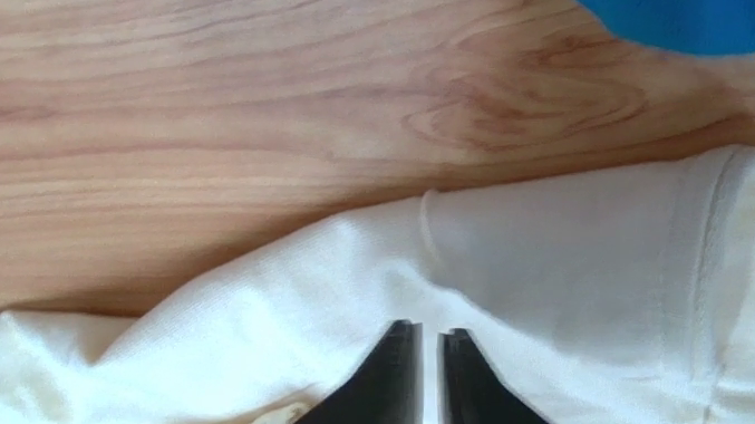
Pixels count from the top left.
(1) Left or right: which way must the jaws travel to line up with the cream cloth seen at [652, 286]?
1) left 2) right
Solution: 2
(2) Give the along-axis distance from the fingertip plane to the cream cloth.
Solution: 7mm
